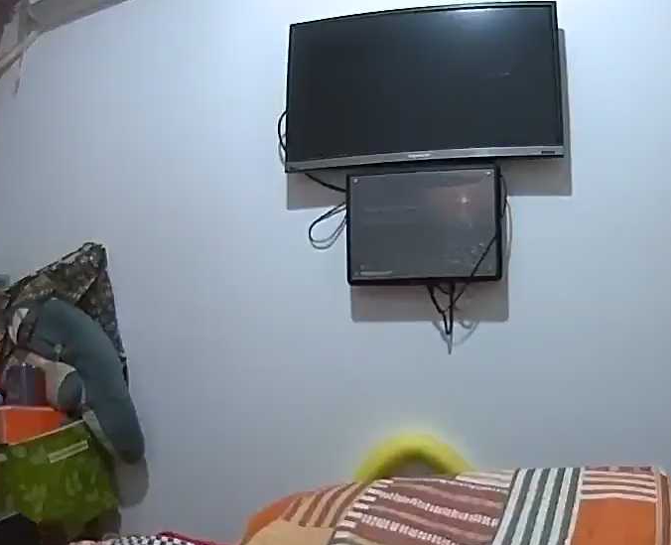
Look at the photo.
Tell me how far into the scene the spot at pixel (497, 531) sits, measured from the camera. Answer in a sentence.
The image puts the spot at pixel (497, 531) at a depth of 0.75 m.
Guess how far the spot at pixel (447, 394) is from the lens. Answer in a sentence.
The distance from the camera to the spot at pixel (447, 394) is 1.56 m.
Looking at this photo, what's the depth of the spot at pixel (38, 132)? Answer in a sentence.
The distance from the camera to the spot at pixel (38, 132) is 2.02 m.
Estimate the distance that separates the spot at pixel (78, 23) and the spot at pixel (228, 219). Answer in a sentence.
A string stretched from the spot at pixel (78, 23) to the spot at pixel (228, 219) would measure 1.05 m.
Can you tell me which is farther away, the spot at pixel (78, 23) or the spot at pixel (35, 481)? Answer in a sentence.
As for the spot at pixel (78, 23) and the spot at pixel (35, 481), the farther away is the spot at pixel (78, 23).
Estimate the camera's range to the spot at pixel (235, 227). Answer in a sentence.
From where the picture was taken, the spot at pixel (235, 227) is about 1.75 m away.
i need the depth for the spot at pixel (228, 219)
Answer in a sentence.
The distance from the camera to the spot at pixel (228, 219) is 1.76 m.
